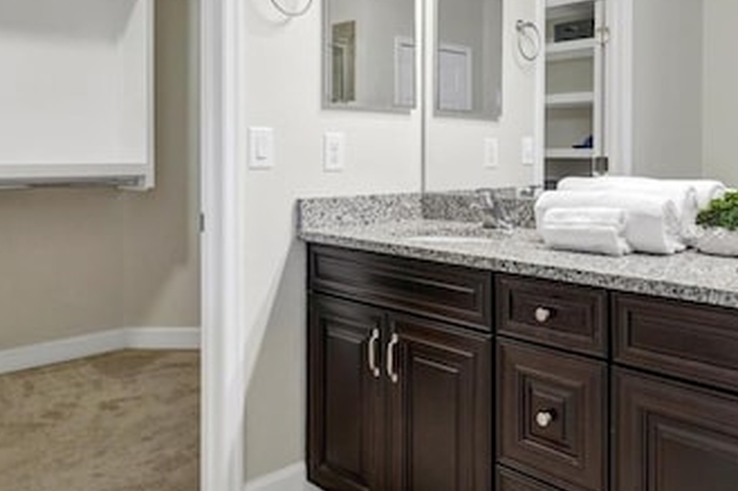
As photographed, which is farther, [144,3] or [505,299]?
[144,3]

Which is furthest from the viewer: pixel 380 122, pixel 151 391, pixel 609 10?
pixel 151 391

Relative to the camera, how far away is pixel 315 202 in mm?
2320

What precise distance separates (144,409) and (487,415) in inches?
81.2

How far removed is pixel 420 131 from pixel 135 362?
230 centimetres

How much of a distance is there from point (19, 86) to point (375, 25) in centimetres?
208

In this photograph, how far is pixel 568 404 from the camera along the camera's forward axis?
1539 mm

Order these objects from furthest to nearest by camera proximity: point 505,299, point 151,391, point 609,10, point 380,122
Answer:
1. point 151,391
2. point 380,122
3. point 609,10
4. point 505,299

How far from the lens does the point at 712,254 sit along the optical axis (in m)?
1.68

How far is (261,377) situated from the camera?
2291 mm

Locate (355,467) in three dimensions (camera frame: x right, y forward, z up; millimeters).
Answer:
(-30, 2197, -655)

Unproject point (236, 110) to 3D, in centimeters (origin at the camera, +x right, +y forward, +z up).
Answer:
(-39, 211, 40)

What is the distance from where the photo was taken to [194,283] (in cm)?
426

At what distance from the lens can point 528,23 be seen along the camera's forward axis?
2311mm

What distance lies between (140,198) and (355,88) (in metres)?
2.27

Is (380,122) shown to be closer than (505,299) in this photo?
No

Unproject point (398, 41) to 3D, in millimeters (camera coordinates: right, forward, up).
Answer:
(109, 2514, 751)

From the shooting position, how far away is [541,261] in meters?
1.59

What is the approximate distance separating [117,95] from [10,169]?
70 centimetres

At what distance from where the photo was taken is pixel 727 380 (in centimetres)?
125

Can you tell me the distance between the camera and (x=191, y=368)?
3.94 metres

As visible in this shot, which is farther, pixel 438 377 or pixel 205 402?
pixel 205 402

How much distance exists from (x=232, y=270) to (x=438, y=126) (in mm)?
945
